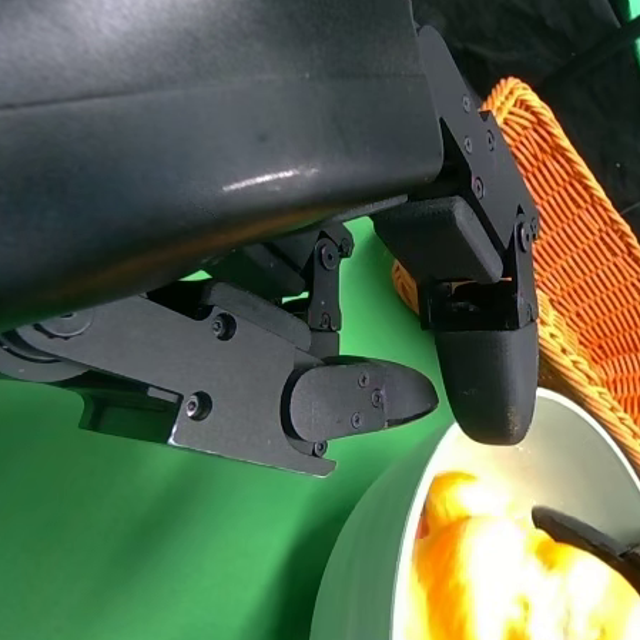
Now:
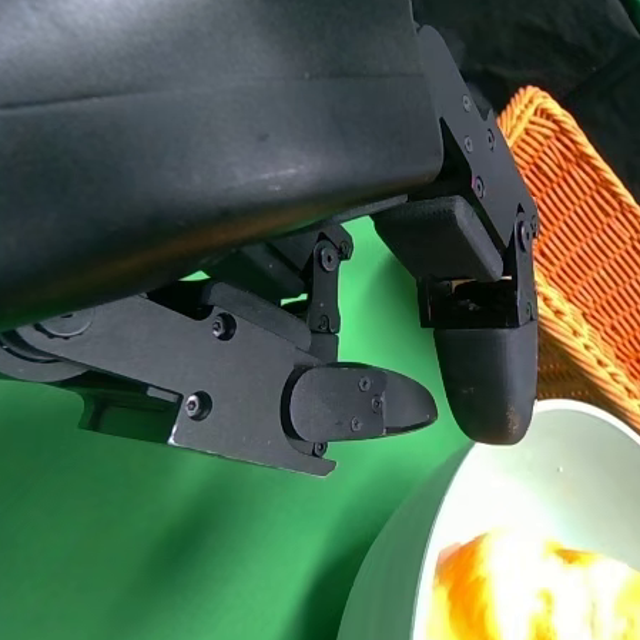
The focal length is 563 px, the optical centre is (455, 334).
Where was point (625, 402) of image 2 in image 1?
[585, 389]
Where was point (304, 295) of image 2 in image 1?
[305, 294]
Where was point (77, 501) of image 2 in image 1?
[66, 467]
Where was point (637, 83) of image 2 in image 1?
[615, 72]
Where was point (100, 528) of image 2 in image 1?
[88, 493]
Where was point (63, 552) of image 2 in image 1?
[53, 515]
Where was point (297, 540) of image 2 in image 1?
[273, 509]
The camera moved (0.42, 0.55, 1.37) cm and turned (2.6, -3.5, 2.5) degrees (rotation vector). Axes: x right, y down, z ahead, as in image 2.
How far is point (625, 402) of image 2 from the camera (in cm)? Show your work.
Same point in image 1: (585, 389)
Lens distortion: small
Corrected for the turn = (585, 389) rotated by (-2.6, 3.5, -2.5) degrees = (625, 409)
Shift in y = 409 - 402 = 7 px, too small to triangulate
Depth ≈ 28.2 cm
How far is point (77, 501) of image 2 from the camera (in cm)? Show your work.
Same point in image 1: (66, 467)
Lens distortion: too large to triangulate
Depth ≈ 18.1 cm
